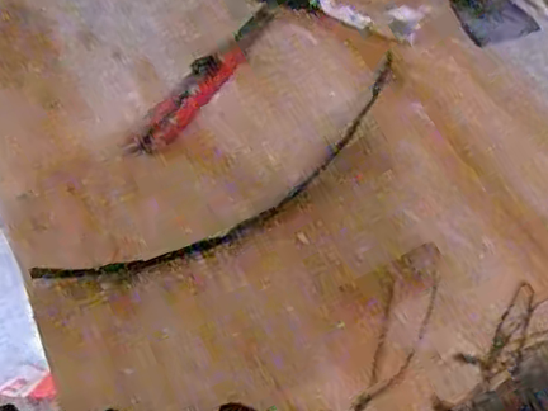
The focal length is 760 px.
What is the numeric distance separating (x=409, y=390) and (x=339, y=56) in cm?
30.3

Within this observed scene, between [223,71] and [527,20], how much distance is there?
9.86 inches

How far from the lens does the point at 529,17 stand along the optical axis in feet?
2.028

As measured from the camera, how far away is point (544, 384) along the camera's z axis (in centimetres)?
39.5

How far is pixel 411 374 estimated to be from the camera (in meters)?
0.416

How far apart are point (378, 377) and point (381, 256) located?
8.8 cm

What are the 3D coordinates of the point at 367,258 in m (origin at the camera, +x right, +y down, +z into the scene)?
(0.058, 0.033, 0.476)

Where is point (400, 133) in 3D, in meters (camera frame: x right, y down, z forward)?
(0.090, -0.051, 0.543)

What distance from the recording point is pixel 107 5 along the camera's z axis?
66.7 cm

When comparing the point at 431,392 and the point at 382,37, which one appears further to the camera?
the point at 382,37

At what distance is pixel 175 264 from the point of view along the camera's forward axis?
0.471 m

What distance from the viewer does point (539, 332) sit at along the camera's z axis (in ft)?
1.375

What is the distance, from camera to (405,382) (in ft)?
1.353

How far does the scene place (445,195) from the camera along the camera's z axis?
20.05 inches

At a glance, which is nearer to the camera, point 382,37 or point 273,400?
point 273,400

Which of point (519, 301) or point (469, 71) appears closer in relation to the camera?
point (519, 301)

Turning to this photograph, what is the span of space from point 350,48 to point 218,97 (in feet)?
0.385

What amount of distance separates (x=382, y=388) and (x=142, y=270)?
0.536 feet

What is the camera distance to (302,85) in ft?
2.000

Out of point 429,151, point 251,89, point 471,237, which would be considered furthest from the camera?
point 251,89

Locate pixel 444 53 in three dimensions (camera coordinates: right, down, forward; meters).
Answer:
(0.135, -0.120, 0.603)

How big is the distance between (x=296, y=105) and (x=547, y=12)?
214mm

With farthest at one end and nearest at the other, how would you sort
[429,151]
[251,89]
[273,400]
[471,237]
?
[251,89]
[429,151]
[471,237]
[273,400]
